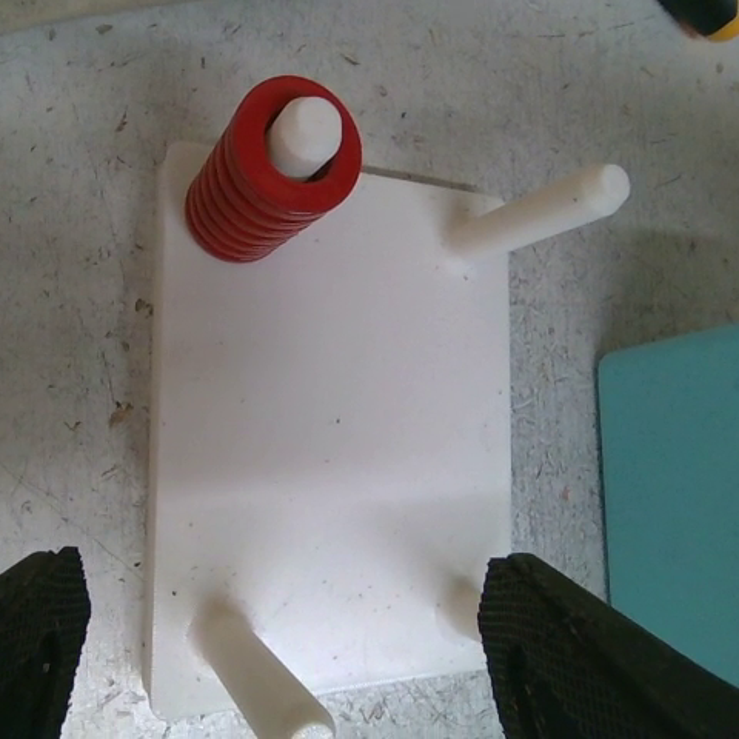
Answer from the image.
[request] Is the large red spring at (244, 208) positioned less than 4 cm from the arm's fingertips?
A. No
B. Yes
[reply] A
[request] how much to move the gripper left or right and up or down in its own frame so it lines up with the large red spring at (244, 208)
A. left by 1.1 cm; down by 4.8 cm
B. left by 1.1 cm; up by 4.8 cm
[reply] B
